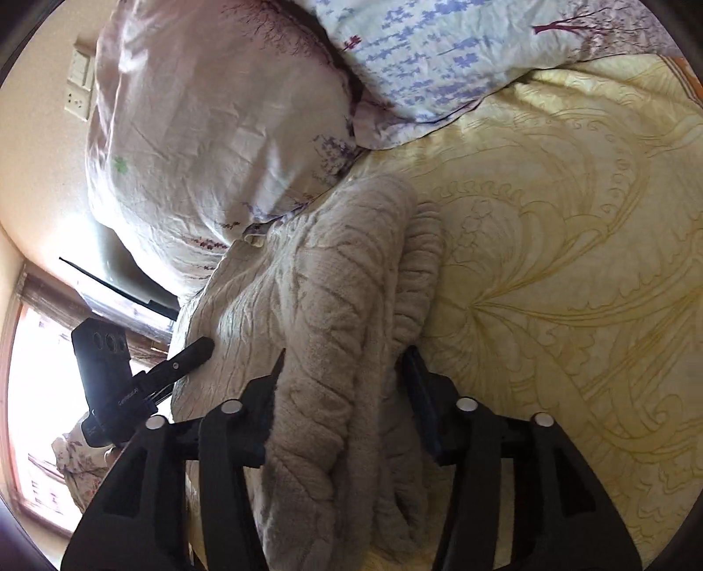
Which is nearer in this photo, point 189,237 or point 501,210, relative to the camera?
point 501,210

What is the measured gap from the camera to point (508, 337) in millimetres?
95

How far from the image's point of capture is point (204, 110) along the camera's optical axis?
169 millimetres

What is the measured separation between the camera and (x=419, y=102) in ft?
0.569

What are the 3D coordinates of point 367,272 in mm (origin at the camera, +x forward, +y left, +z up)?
(103, -6, 5)

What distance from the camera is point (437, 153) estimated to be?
0.166 metres

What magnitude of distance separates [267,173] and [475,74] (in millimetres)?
195

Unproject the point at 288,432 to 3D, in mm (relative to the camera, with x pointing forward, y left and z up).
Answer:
(76, 20, -47)

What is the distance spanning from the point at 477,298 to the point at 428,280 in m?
0.025

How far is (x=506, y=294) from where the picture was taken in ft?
0.336

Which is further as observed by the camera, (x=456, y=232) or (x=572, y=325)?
(x=456, y=232)

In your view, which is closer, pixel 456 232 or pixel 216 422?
pixel 216 422

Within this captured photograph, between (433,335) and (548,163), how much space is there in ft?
0.366

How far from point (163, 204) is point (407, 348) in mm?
288

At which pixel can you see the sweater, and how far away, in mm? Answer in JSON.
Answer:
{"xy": [334, 299], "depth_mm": 101}

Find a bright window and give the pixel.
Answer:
(40, 395)

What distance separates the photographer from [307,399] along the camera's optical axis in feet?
0.273

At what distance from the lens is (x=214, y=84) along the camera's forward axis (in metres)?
0.154

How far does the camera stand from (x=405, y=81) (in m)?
0.160
